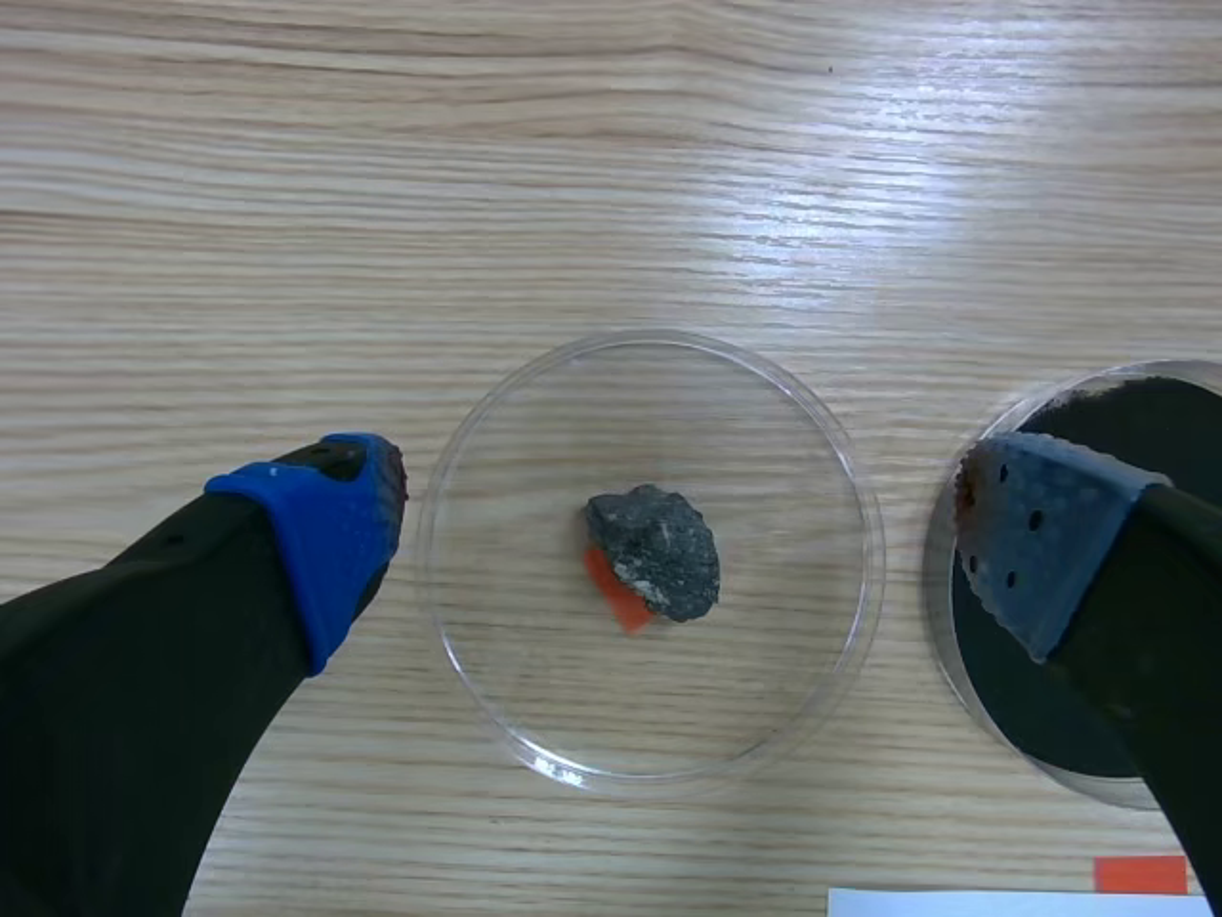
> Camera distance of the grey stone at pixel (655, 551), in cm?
14.2
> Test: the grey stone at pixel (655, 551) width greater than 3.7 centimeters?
No.
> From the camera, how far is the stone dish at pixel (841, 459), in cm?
15.5
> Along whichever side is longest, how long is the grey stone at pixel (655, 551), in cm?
3.0
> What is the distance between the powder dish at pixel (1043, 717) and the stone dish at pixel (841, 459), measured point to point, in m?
0.068
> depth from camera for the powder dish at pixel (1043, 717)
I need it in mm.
154
